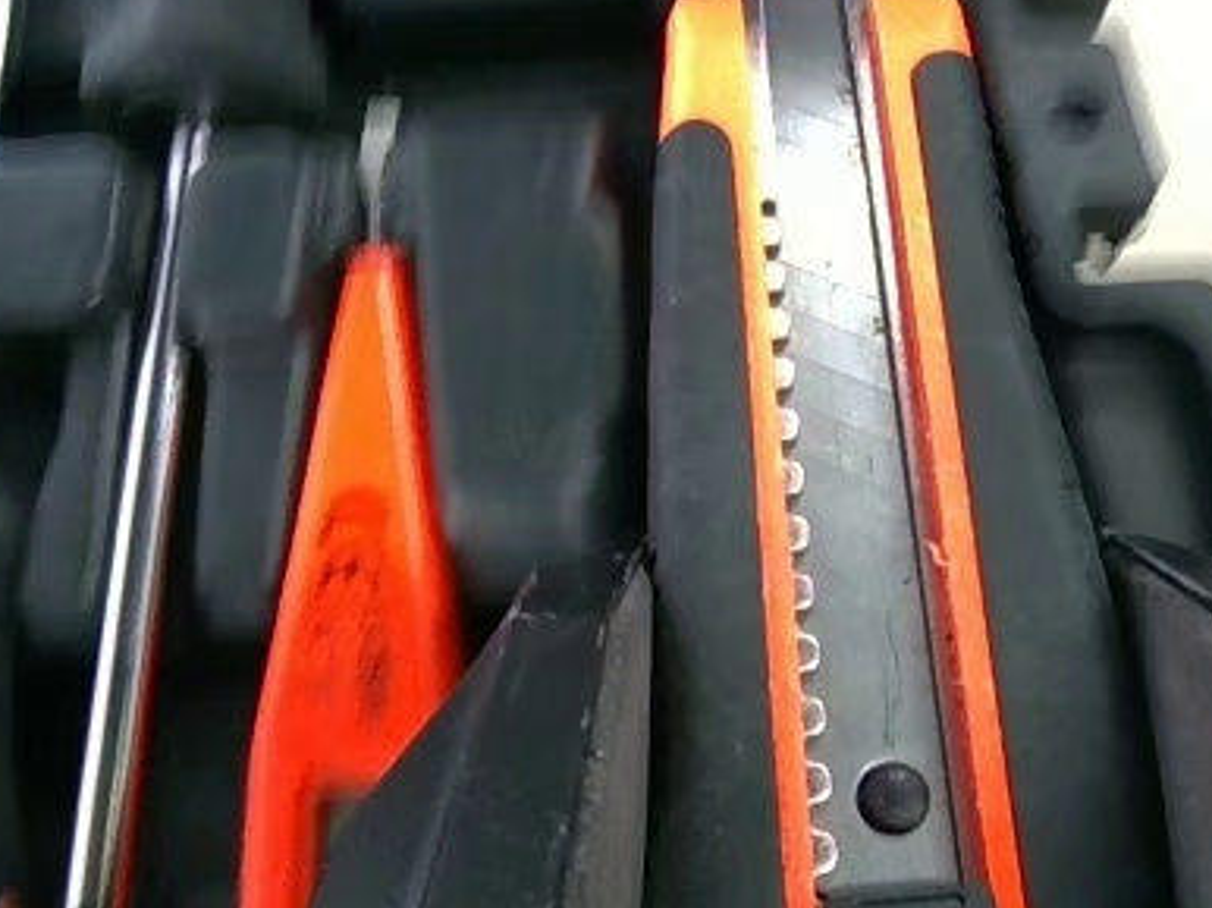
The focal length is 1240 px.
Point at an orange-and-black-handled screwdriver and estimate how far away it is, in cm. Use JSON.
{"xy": [365, 658], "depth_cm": 10.3}
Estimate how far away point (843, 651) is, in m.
0.092
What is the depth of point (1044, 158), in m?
0.117
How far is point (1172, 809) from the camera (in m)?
0.081
